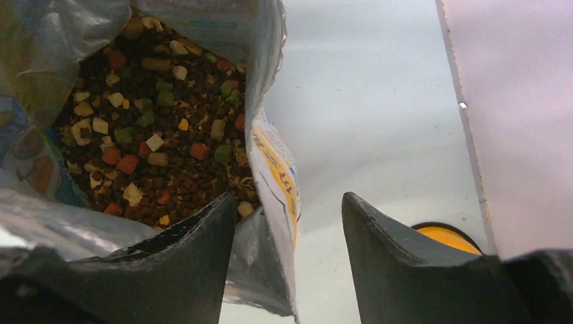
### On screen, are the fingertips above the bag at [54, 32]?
no

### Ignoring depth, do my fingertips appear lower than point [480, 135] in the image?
yes

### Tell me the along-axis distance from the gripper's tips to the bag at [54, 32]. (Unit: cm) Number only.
9.2

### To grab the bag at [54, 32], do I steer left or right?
left

